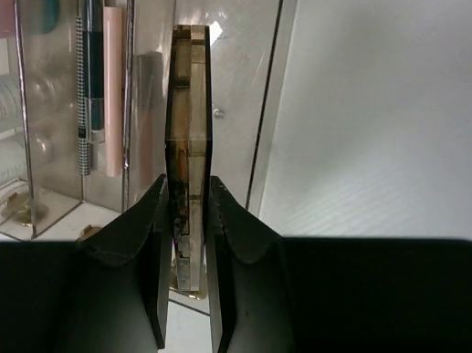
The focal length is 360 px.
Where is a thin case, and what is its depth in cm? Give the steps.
Location: (188, 98)
Opposite edges: (165, 161), (211, 161)
Span in the image = 211 − 165 = 46 px
Real span ≈ 1.4 cm
Depth = focal length × real span ÷ span in the image = 360 × 1.4 ÷ 46 = 11.0 cm
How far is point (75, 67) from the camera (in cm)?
27.7
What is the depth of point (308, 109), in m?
0.229
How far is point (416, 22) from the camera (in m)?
0.193
